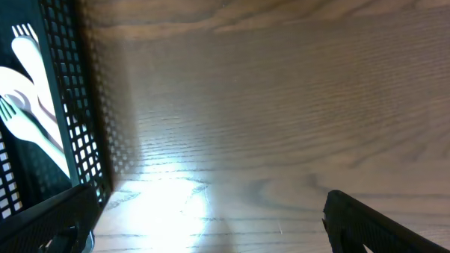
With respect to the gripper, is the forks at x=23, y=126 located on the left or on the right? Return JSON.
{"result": "left"}

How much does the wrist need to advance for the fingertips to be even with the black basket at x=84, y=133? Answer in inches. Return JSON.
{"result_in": 5.6}

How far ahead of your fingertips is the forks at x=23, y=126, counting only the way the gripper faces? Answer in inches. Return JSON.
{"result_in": 6.2}

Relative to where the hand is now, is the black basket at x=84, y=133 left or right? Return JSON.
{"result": "left"}

